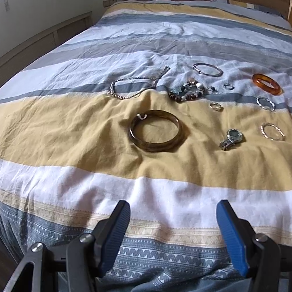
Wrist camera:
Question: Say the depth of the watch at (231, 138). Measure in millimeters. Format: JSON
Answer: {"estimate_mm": 221}

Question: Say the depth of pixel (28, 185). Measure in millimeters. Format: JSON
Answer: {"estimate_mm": 213}

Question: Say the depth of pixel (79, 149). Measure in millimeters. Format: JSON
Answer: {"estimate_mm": 234}

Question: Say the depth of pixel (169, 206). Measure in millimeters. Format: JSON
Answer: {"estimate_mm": 175}

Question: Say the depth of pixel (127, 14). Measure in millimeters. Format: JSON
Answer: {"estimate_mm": 1072}

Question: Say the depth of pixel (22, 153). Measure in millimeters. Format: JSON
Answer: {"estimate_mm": 256}

